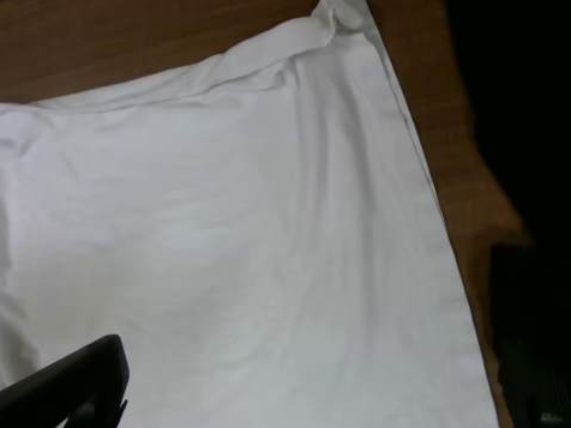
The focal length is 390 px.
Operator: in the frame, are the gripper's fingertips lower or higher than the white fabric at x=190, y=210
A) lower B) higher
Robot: A) lower
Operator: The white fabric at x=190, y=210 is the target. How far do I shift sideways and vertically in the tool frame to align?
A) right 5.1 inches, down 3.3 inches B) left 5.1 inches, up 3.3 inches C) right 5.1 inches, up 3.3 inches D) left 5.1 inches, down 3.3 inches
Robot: D) left 5.1 inches, down 3.3 inches
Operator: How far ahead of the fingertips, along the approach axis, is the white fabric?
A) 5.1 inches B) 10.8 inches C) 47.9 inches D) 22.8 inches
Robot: B) 10.8 inches
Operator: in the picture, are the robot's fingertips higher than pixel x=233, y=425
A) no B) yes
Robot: B) yes
